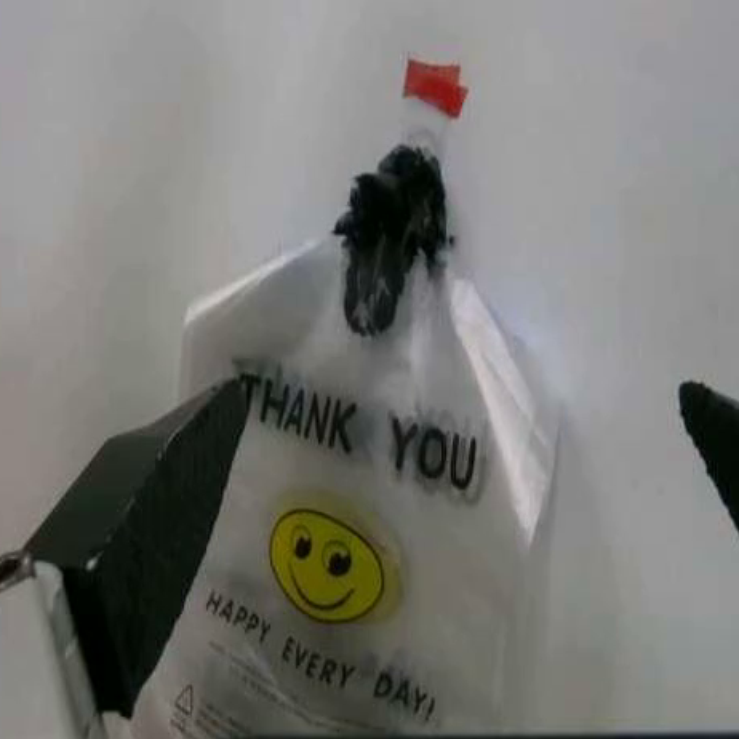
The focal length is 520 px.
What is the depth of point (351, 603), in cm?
38.9
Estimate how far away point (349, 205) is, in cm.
42.6
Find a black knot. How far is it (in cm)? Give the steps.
Location: (387, 234)
Edges: (341, 246), (449, 232)
Size in pixels = sqrt((449 - 341)**2 + (246 - 232)**2) = 109 px
True size ~ 8.9 cm
Depth = focal length * true size / size in pixels = 520 * 8.9 / 109 = 42.5 cm
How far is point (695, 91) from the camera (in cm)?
37.5
